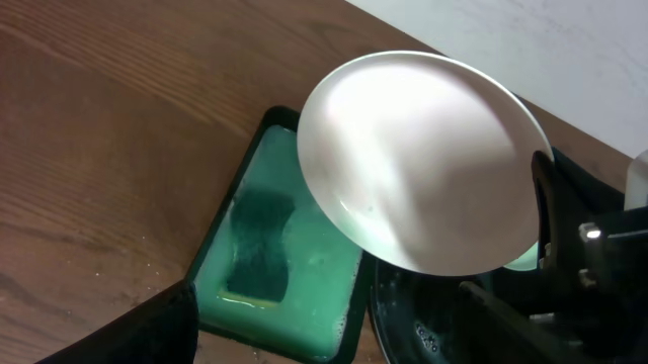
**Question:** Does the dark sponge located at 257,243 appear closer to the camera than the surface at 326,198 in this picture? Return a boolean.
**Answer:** false

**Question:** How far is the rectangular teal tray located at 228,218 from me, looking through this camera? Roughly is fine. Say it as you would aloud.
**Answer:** thirty-seven centimetres

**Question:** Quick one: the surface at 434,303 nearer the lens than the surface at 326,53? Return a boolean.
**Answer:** true

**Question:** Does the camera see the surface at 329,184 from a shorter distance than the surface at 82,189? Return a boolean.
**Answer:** true

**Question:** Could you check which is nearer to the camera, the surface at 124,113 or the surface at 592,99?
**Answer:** the surface at 124,113

